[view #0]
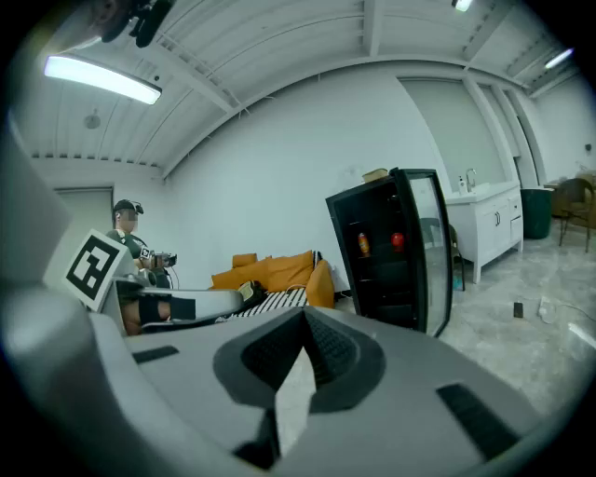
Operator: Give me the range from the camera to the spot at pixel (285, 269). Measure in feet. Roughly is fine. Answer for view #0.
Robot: 4 ft
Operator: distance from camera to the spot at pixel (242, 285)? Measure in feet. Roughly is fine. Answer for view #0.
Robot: 5 ft
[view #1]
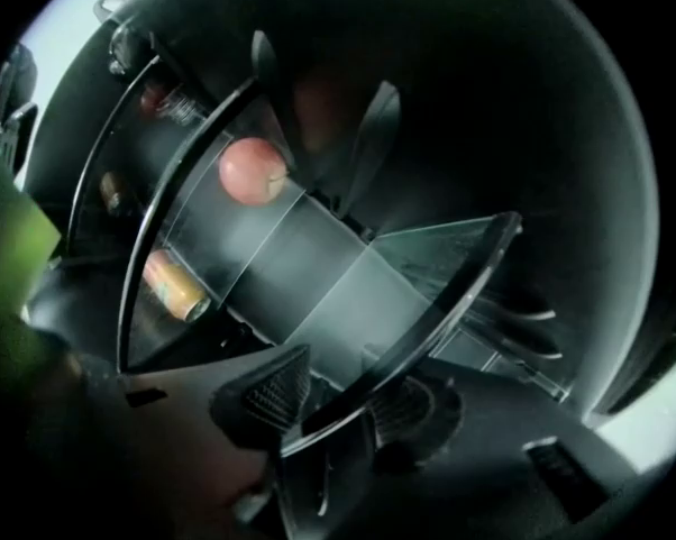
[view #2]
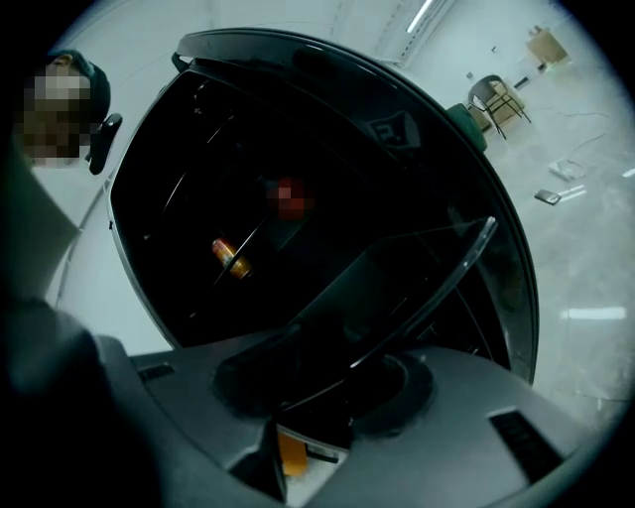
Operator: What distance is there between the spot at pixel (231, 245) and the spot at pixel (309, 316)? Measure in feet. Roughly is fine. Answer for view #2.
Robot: 1 ft
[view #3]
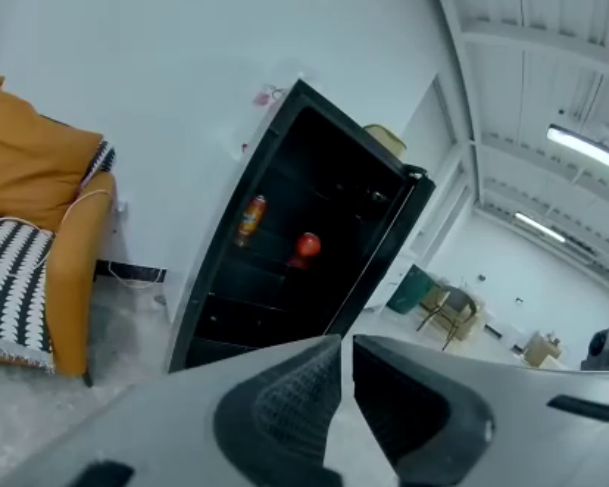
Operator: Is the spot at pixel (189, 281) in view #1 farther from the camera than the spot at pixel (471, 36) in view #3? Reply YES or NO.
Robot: NO
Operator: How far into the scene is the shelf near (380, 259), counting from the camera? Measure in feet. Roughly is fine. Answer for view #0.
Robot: 3 ft
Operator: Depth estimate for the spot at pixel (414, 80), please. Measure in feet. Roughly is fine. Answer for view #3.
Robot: 5 ft
